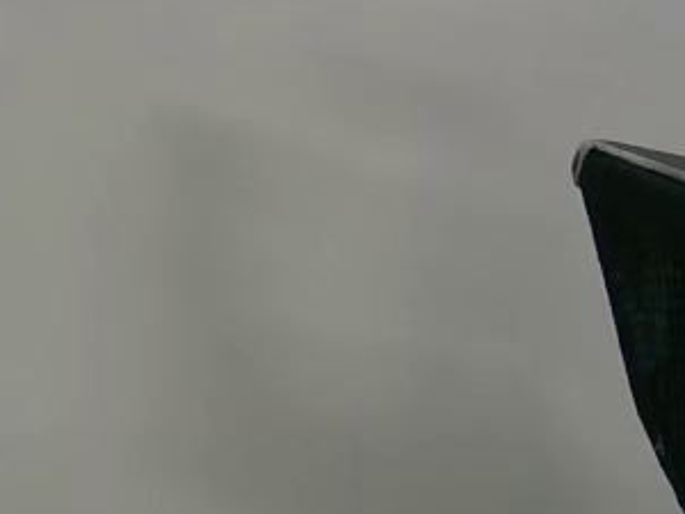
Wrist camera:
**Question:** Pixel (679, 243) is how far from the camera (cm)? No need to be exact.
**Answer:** 8cm

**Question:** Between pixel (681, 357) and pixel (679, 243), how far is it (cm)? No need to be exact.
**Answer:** 1cm

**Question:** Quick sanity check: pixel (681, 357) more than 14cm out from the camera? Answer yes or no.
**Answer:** no

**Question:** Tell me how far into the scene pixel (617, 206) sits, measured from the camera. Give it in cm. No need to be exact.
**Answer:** 10cm

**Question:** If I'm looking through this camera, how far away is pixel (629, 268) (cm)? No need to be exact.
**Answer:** 9cm

